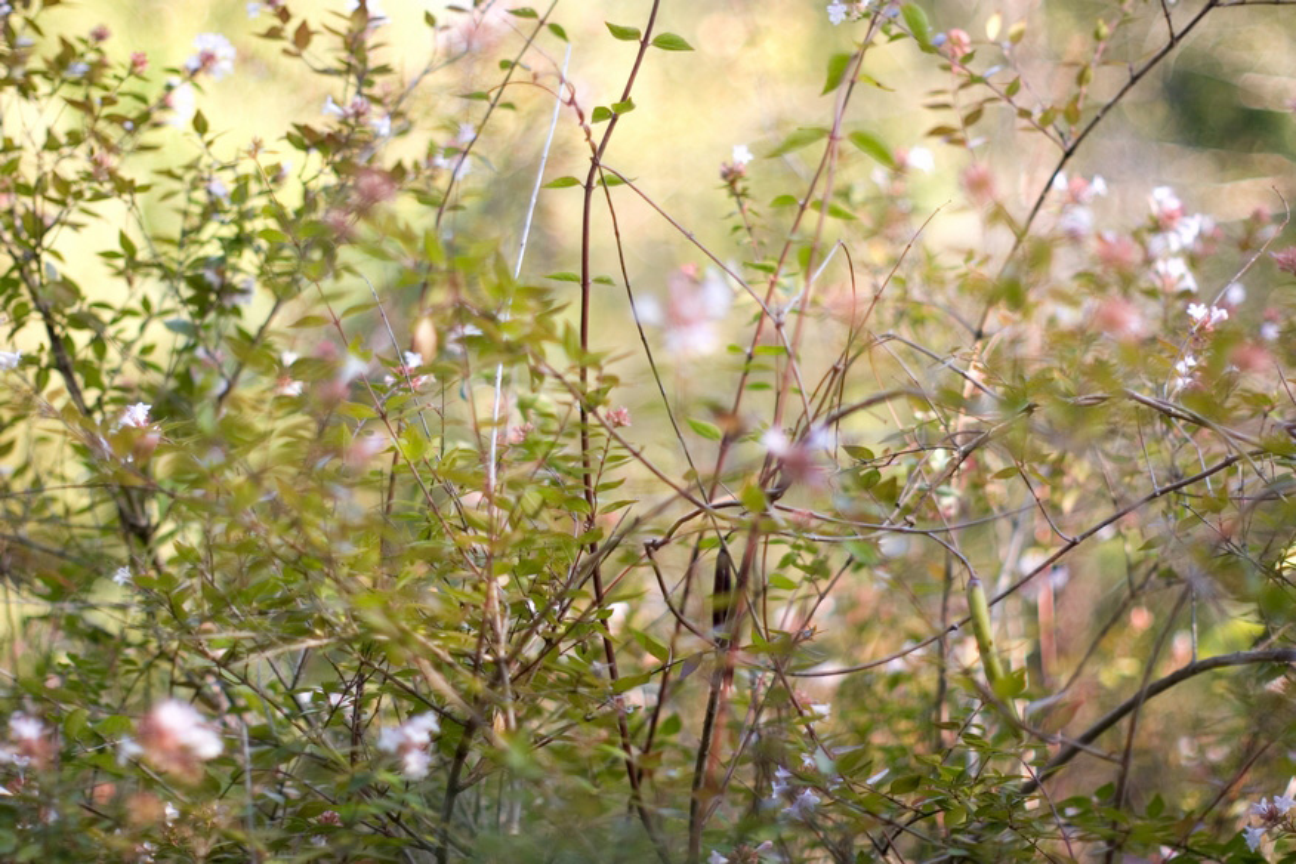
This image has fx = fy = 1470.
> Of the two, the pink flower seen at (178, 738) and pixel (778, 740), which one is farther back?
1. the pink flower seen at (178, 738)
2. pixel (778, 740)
2.
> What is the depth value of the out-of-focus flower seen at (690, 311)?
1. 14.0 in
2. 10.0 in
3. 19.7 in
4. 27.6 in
4.
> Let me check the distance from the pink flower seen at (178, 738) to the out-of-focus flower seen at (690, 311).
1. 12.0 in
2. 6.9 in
1.
